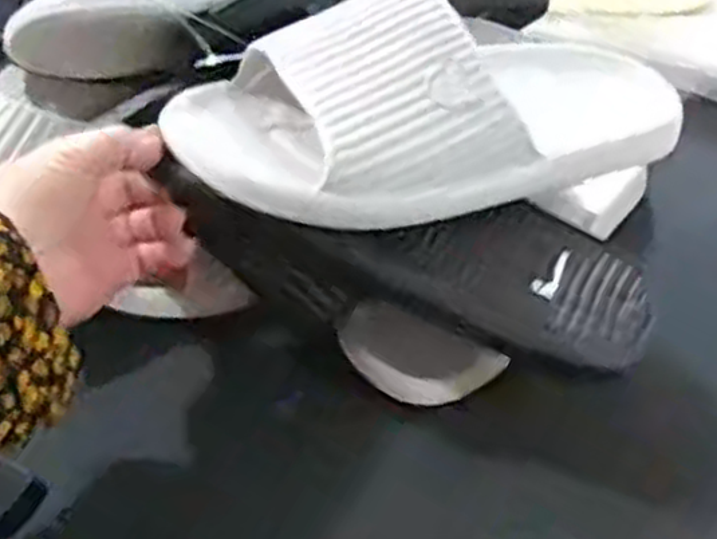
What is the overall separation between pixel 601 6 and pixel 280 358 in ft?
1.430

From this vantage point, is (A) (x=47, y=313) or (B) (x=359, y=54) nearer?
(A) (x=47, y=313)

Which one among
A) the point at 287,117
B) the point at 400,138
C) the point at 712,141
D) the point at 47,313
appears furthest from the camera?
the point at 712,141

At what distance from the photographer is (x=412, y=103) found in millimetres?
434

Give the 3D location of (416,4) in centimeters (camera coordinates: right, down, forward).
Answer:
(2.8, -12.6, 45.6)

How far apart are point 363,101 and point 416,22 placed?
5.1 centimetres

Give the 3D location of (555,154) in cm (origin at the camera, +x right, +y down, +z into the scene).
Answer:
(9.7, -5.6, 46.9)

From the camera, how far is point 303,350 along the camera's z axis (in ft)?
1.634

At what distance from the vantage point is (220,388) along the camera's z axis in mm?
492

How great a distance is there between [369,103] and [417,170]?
0.037 m

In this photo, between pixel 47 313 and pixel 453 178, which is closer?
pixel 47 313

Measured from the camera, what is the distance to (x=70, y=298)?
0.401 meters

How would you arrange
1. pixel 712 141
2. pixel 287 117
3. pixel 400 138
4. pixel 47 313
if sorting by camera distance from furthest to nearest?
1. pixel 712 141
2. pixel 287 117
3. pixel 400 138
4. pixel 47 313

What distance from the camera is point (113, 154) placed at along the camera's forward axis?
41.6 cm

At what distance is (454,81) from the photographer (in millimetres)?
438

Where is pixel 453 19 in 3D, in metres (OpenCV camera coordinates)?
(0.045, -0.118, 0.451)

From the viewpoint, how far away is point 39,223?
15.04 inches

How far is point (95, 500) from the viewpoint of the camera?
44.2cm

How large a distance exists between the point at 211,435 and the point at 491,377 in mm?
146

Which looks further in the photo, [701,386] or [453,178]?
[701,386]

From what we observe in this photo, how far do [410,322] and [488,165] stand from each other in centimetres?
9.7

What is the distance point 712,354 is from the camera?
51.8 cm

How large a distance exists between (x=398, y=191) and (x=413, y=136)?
1.01 inches
